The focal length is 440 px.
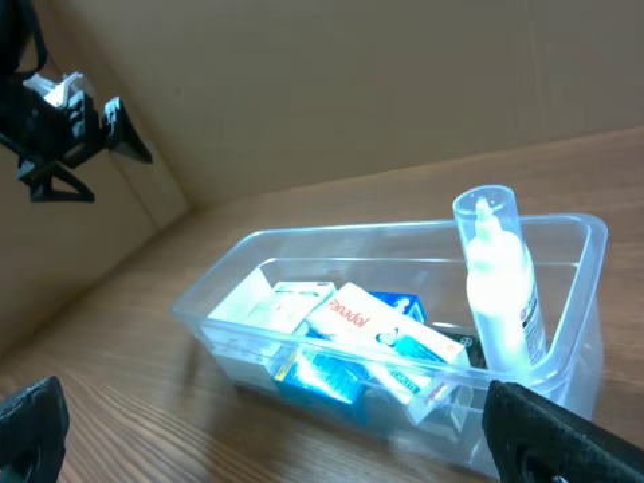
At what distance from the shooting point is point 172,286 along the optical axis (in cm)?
69.6

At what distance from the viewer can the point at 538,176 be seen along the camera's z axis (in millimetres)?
526

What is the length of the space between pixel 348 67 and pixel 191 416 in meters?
0.530

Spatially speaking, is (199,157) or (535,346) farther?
(199,157)

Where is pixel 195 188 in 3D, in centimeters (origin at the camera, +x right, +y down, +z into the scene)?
(-31.7, -13.2, 106.4)

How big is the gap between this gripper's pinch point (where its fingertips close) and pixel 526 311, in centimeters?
18.3

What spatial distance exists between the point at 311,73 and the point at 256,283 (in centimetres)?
40.2

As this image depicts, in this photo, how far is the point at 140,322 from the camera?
623 mm

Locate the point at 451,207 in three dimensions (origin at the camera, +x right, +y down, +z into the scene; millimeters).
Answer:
(157, -42, 548)

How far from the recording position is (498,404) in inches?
3.70

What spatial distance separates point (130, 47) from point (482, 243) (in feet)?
2.977

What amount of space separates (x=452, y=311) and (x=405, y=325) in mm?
84

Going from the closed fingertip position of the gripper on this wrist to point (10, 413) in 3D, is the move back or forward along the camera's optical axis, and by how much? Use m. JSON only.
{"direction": "back", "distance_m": 0.024}

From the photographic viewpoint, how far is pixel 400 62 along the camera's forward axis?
620 mm

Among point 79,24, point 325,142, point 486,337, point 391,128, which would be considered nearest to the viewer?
point 486,337

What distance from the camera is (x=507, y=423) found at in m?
0.090

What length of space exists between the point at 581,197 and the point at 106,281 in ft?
2.721

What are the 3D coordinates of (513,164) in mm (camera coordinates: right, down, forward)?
(244, -99, 577)

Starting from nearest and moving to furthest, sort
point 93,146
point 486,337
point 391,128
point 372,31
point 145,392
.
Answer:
point 486,337, point 93,146, point 145,392, point 372,31, point 391,128

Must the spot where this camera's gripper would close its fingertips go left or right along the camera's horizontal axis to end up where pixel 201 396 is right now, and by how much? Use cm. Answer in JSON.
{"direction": "left", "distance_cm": 11.0}

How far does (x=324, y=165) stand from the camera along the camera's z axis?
0.807m

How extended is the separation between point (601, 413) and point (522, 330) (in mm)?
80

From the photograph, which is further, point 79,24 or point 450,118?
point 79,24

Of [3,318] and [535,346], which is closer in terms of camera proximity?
[535,346]

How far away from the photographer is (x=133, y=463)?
374 mm

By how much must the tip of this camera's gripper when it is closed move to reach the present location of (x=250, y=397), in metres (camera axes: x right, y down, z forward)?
(-0.057, 0.107, 0.295)

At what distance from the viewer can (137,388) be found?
1.561 feet
